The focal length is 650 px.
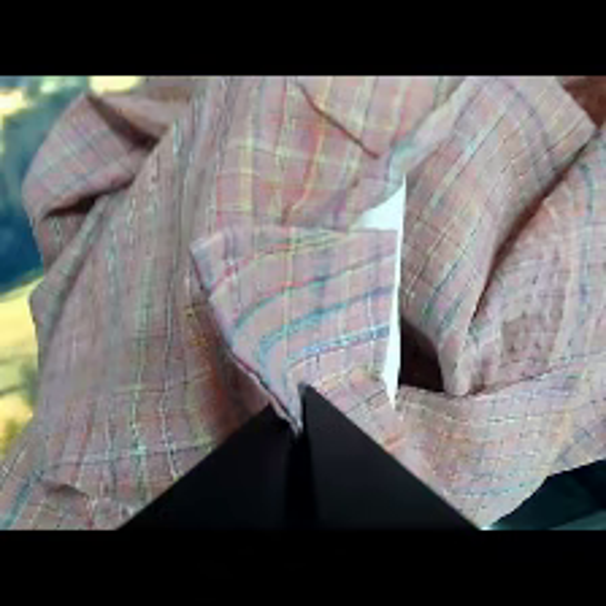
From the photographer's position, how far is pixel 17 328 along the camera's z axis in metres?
0.28

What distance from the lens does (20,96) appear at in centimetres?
26.5

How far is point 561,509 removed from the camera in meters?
0.38

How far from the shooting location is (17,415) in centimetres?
28.4

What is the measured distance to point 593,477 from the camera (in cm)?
38.6
